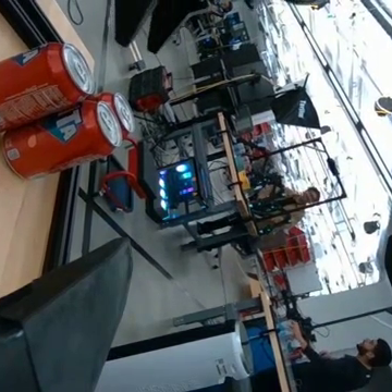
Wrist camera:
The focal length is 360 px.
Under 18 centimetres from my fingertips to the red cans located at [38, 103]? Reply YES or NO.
NO

